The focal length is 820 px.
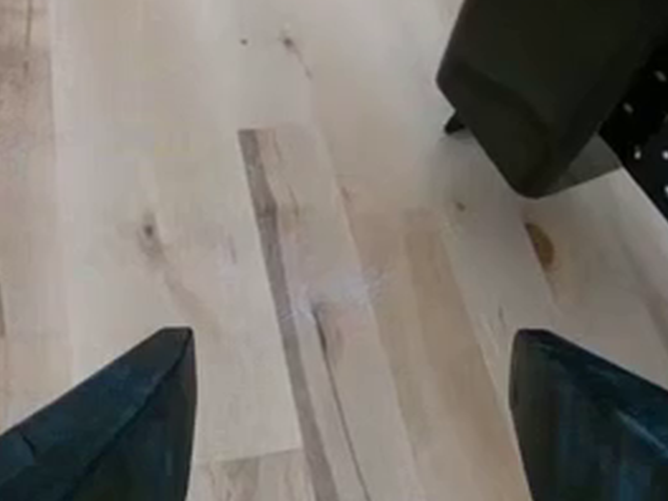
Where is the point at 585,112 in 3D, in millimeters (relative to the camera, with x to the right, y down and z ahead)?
(91, -50, 301)

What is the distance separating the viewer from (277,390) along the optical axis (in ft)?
1.145

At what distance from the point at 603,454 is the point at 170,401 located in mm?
45

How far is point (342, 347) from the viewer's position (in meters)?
0.364

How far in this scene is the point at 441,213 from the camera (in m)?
0.410

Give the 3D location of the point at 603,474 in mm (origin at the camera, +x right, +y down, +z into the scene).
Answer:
(27, 22, 85)

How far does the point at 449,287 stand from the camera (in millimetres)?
389

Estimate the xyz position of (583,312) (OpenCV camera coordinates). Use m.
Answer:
(0.116, 0.029, 0.393)

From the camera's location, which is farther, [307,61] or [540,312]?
[307,61]

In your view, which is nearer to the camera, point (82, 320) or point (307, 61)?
point (82, 320)

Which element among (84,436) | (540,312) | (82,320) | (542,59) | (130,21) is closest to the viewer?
(84,436)

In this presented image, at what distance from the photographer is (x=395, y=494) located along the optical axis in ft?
1.098

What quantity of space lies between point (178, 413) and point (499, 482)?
277mm

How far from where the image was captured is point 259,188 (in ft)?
1.311

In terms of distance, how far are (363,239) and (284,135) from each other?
0.071 m

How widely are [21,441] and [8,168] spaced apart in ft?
1.123

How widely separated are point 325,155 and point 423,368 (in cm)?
12.1

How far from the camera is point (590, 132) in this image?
0.309 meters

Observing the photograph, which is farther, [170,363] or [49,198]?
[49,198]

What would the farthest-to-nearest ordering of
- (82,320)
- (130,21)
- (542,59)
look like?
1. (130,21)
2. (82,320)
3. (542,59)

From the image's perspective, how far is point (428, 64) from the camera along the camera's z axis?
461mm

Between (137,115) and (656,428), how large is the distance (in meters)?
0.368

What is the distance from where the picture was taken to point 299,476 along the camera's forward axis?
332 mm
